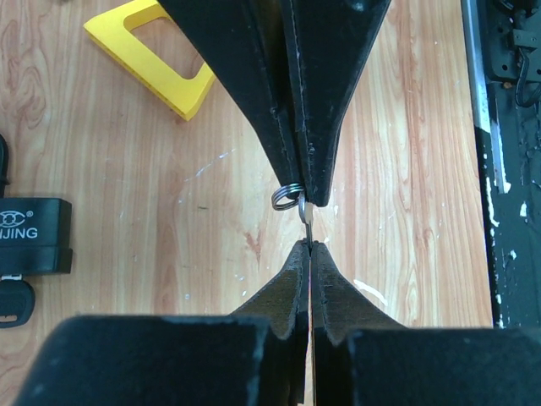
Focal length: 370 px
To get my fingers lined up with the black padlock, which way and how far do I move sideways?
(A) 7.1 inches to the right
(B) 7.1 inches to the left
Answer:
(B) 7.1 inches to the left
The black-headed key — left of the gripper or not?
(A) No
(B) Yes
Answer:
(B) Yes
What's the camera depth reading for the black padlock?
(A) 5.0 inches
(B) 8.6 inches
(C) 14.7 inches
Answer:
(B) 8.6 inches
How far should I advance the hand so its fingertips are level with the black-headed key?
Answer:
0.4 inches
